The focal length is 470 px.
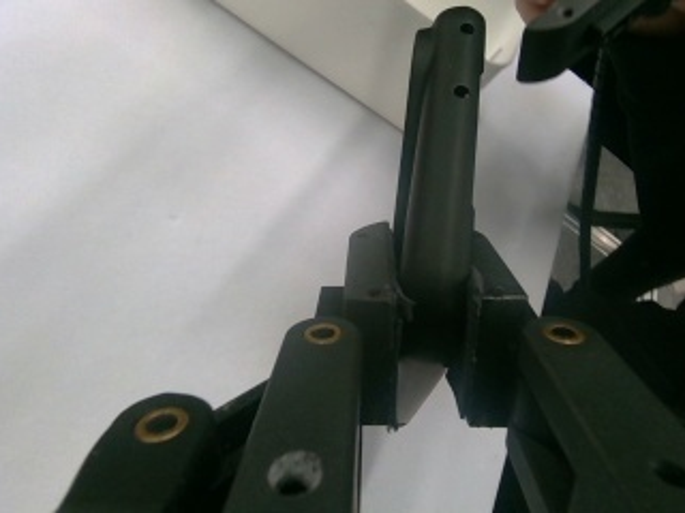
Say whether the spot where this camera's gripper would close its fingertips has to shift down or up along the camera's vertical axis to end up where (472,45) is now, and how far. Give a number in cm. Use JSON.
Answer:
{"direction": "up", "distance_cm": 5.0}

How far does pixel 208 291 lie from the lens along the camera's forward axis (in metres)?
0.262

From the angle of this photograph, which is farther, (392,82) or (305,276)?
(392,82)

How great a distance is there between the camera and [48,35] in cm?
28.8

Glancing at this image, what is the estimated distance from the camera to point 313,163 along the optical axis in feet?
1.058

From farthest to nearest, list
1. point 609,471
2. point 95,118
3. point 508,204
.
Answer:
point 508,204 > point 95,118 > point 609,471

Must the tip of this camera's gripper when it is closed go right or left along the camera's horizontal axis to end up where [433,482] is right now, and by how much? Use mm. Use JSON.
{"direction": "right", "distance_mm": 37}

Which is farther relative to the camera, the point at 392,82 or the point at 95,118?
the point at 392,82

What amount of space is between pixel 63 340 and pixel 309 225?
0.148m

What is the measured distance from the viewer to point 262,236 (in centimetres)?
28.7

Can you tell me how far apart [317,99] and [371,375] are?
0.301 metres

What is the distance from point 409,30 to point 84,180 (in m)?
0.211

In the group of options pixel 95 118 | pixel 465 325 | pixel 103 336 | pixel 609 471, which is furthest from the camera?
pixel 95 118

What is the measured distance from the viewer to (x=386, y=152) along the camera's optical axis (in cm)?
35.1

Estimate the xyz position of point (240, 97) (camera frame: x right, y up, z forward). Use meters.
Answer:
(-0.069, 0.109, 0.322)

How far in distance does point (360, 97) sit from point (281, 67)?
6.2 cm

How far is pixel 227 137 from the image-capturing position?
12.03 inches

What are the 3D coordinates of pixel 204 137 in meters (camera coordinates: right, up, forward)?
(-0.087, 0.075, 0.300)

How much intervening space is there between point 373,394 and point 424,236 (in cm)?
3.1

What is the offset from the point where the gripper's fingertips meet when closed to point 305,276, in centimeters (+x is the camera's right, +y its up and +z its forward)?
(-3.8, -1.0, 17.6)

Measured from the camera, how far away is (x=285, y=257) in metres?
0.287

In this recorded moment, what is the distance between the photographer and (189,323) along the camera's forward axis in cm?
25.2

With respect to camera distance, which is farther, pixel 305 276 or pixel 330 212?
pixel 330 212

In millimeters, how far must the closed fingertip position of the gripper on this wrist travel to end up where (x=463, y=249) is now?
26

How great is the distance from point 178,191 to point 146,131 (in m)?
0.044

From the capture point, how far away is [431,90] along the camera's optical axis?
0.101 m

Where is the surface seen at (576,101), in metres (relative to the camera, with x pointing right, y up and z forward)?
(0.248, 0.164, 0.477)
